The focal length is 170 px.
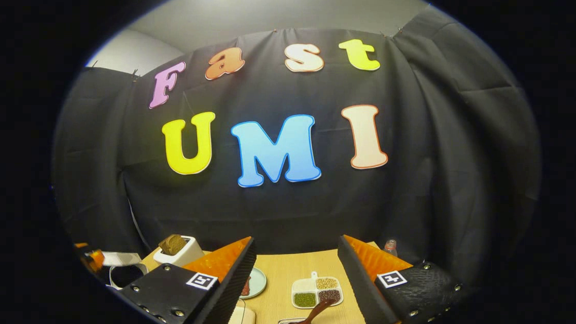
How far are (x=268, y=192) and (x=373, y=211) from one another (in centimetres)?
45.4

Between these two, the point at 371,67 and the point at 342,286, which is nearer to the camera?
the point at 342,286

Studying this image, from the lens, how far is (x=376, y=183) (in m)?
0.609

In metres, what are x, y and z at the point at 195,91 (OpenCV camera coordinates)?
(-0.465, -0.404, 0.667)

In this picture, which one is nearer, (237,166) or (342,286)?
(342,286)

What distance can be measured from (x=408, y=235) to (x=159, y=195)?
49.60 inches

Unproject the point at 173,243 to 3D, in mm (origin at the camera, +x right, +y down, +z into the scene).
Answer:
(-403, 312, 401)

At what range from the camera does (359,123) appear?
2.015 feet

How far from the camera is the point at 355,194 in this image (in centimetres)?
61.6

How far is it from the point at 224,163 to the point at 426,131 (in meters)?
0.899

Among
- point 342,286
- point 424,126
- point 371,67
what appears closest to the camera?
point 342,286

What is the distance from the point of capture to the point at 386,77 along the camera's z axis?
0.608m

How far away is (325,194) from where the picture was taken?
0.626m

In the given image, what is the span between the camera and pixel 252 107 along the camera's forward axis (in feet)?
2.142

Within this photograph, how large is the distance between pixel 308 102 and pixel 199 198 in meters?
0.672

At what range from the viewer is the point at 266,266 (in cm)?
51.3

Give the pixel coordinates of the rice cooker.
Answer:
(124,272)

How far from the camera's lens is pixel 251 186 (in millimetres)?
646
